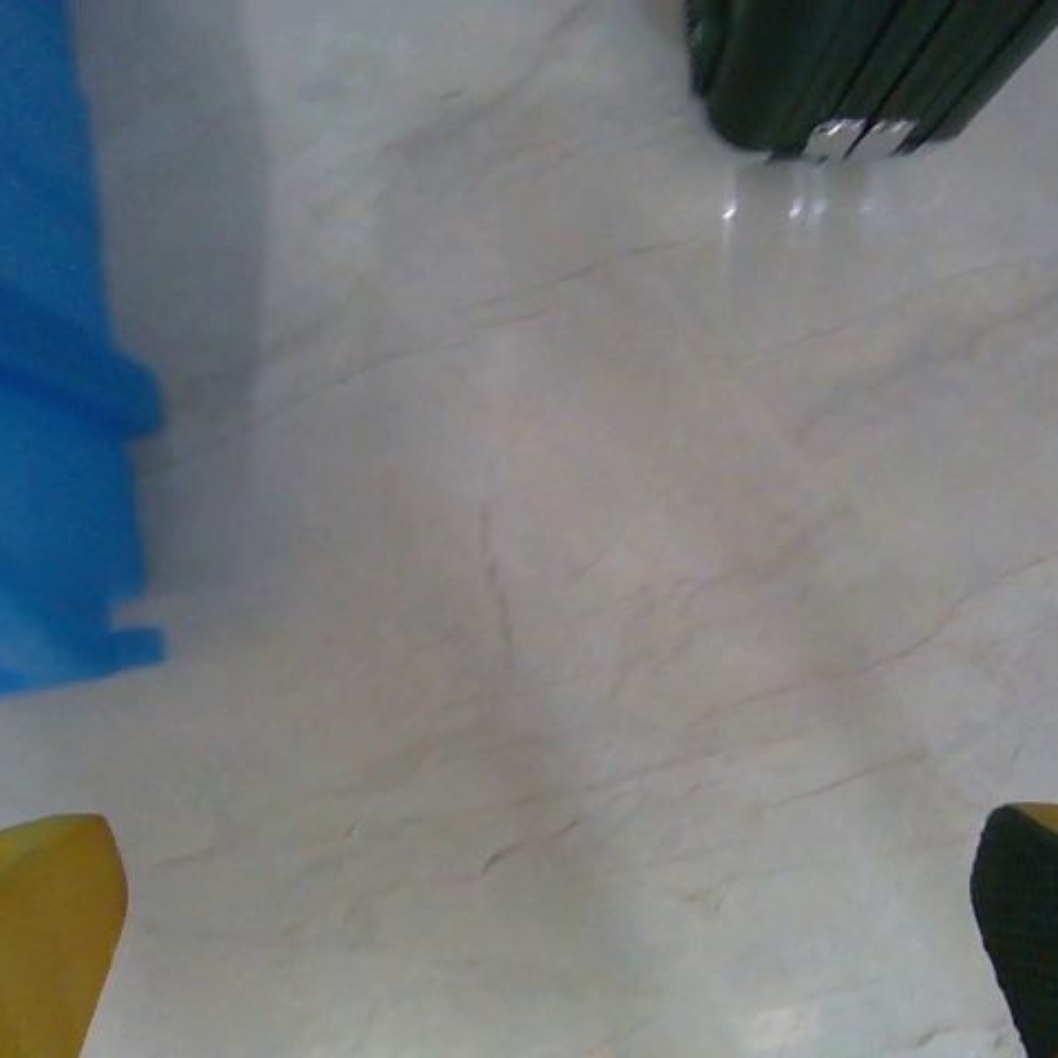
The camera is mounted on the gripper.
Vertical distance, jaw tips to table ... 0.125 m
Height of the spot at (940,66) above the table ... 0.055 m
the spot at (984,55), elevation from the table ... 0.057 m
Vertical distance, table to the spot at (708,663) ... 0.000 m
